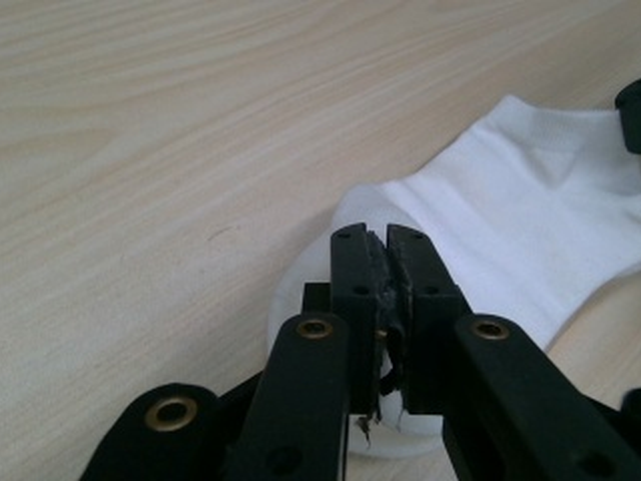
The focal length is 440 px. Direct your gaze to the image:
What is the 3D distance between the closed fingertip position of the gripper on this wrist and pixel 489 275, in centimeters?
6.1

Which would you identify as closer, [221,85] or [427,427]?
[427,427]

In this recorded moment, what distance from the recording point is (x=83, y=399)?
12.1 centimetres

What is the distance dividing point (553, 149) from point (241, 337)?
151 mm

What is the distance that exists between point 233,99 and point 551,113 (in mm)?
137

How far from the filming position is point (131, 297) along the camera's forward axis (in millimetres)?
137

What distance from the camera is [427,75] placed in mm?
226

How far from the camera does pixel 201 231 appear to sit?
0.154m

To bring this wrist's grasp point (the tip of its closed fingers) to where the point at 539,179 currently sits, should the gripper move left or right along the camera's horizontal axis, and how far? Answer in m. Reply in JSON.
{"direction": "right", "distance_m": 0.077}

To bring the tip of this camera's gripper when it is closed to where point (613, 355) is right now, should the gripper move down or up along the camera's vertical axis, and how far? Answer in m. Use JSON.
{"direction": "down", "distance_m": 0.036}

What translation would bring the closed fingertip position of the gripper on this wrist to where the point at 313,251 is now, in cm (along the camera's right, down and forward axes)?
(-1.7, -0.4, 3.2)

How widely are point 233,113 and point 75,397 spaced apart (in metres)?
0.120

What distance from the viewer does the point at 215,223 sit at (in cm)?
15.6

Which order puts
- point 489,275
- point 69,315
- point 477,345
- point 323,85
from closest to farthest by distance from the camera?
1. point 477,345
2. point 69,315
3. point 489,275
4. point 323,85

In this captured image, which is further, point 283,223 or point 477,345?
point 283,223

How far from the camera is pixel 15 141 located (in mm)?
158

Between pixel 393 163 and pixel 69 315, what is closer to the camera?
pixel 69 315

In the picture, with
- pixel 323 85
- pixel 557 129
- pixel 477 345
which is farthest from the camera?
pixel 323 85

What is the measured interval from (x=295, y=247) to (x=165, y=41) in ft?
0.392

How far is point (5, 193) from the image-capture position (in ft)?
0.484

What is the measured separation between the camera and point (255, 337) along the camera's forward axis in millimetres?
138

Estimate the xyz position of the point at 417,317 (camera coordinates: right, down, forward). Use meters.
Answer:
(0.017, 0.013, 0.074)

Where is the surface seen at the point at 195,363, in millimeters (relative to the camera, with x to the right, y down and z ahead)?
(-37, 37, 131)

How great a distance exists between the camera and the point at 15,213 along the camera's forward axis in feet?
0.475

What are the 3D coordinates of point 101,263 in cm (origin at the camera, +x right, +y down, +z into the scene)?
(-7.0, 0.7, 14.1)

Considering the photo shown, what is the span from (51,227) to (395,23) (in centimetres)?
20.4
